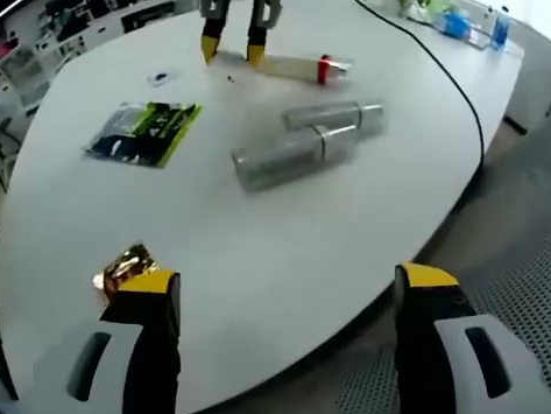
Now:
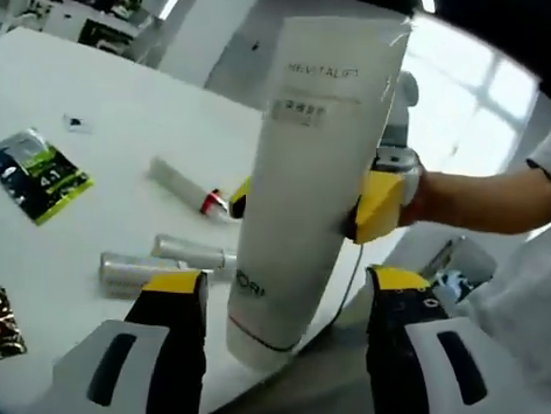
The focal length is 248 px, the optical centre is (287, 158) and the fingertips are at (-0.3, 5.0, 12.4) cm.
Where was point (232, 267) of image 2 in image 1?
[373, 118]
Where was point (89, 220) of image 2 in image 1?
[209, 138]
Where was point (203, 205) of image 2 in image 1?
[318, 75]
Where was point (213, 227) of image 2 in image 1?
[338, 90]
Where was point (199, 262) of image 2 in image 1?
[338, 120]
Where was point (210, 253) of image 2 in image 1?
[345, 109]
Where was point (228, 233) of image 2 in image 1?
[355, 91]
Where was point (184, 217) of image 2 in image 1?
[304, 91]
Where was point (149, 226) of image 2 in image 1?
[271, 111]
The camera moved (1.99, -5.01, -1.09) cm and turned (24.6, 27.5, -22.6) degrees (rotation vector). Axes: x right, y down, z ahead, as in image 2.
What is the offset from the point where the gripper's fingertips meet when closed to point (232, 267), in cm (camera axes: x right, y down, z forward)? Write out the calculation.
In image 1: (373, 118)
Lens distortion: too large to triangulate
Depth: about 27.5 cm
Right of the camera: about -6.7 cm
Down from the camera: about 13.3 cm
From the fingertips = (right, down, depth) - fingertips = (-6.7, 13.3, 27.5) - (-0.3, 5.0, 12.4) = (-6.4, 8.3, 15.1) cm
Between the fingers? no
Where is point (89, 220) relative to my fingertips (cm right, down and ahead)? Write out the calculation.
In image 1: (209, 138)
Lens distortion: too large to triangulate
Depth: about 20.7 cm
Right of the camera: about -22.5 cm
Down from the camera: about 7.1 cm
From the fingertips = (right, down, depth) - fingertips = (-22.5, 7.1, 20.7) - (-0.3, 5.0, 12.4) = (-22.2, 2.1, 8.3) cm
Between the fingers? no
